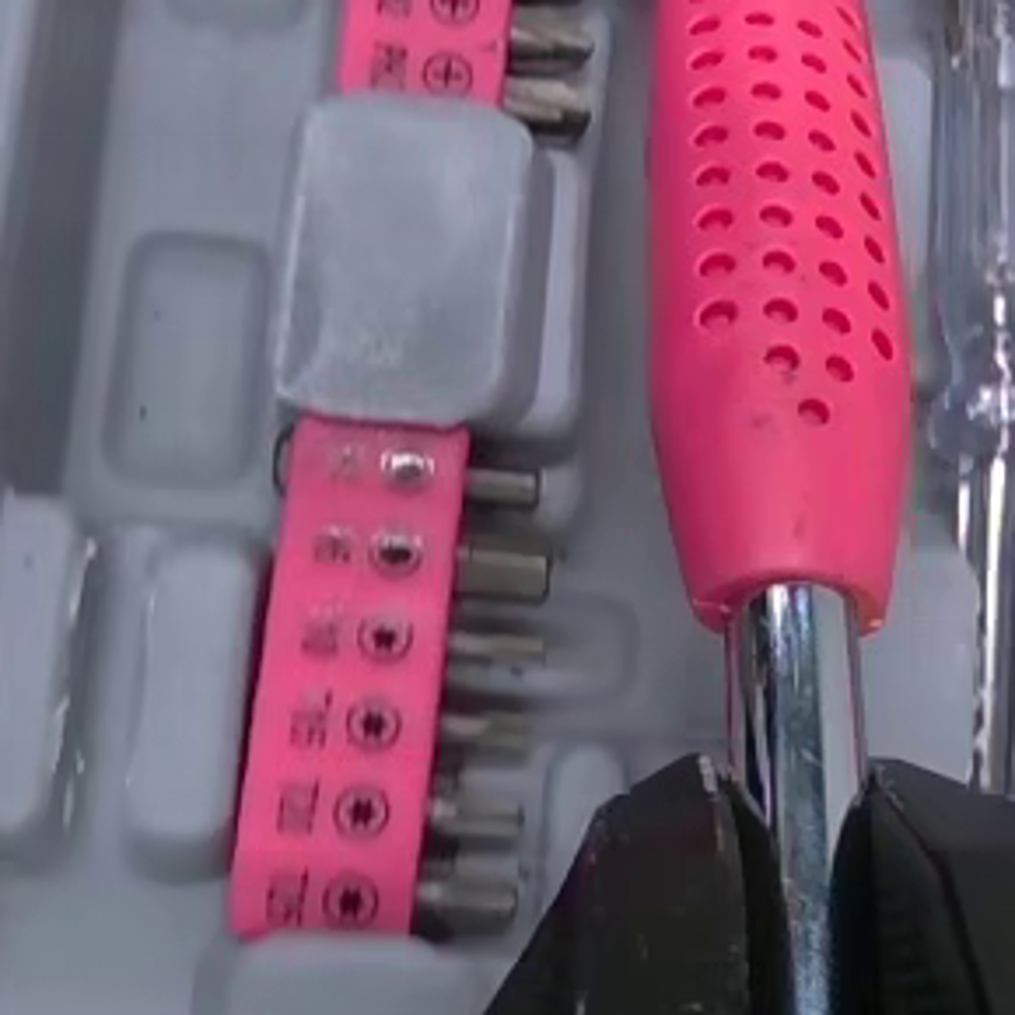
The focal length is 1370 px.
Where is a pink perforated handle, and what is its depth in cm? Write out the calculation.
Pixel: (782, 341)
Opposite edges: (652, 236), (894, 236)
Apparent size = 894 − 652 = 242 px
Actual size ≈ 2.0 cm
Distance from the camera = focal length × actual size ÷ apparent size = 1370 × 2.0 ÷ 242 = 11.3 cm
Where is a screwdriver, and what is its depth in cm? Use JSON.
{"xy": [992, 421], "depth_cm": 13.7}
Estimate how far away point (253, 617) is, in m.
0.125
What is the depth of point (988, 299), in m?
0.140
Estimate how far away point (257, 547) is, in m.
0.127
